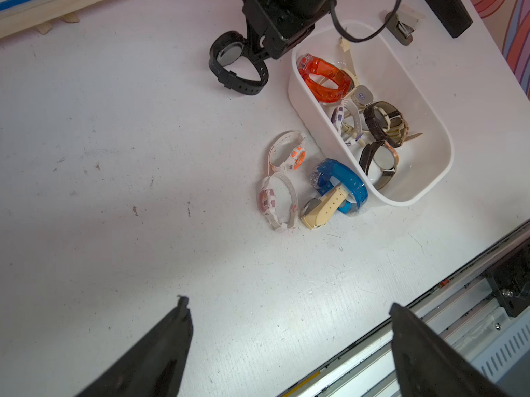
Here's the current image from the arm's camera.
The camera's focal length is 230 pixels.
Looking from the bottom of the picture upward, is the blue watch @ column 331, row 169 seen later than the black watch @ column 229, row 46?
no

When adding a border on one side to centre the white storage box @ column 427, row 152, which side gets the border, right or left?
right

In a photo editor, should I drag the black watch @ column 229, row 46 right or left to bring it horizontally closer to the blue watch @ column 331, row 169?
right

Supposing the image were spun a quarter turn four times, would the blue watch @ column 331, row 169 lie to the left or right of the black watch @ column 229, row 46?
right

